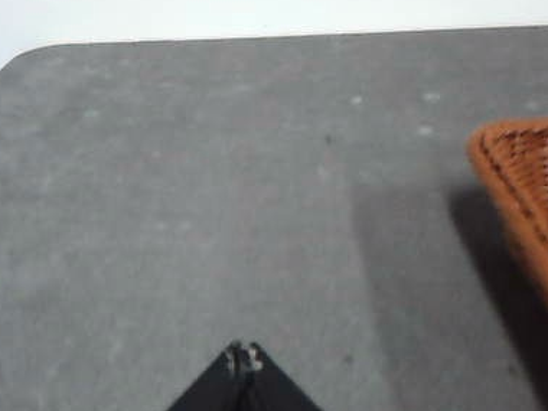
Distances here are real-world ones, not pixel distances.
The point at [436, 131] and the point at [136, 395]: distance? 33.0 cm
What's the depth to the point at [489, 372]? Estimated at 30.2 cm.
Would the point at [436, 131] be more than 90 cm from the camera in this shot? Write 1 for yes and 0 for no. 0
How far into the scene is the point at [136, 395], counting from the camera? Depth: 29.4 cm.
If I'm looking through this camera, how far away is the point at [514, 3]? It's 73.7 cm away.
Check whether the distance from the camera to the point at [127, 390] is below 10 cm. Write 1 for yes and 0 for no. 0
